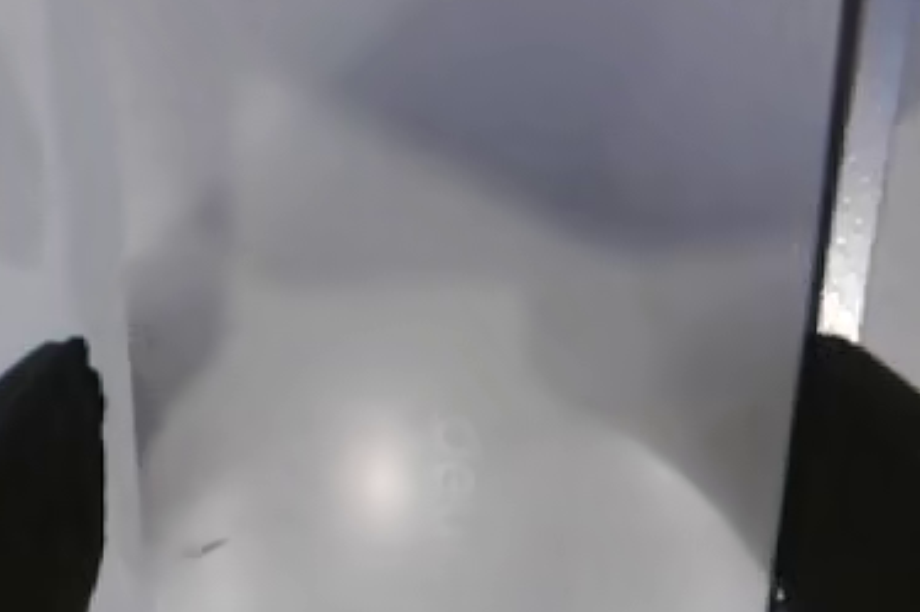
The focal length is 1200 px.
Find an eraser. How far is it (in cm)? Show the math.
Pixel: (463, 180)
Endpoints: (129, 275), (810, 275)
Size in pixels = 810 - 129 = 681 px
Actual size ~ 6.0 cm
Depth = focal length * actual size / size in pixels = 1200 * 6.0 / 681 = 10.6 cm
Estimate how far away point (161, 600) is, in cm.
12.1
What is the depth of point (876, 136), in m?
0.140
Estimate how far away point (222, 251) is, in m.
0.107
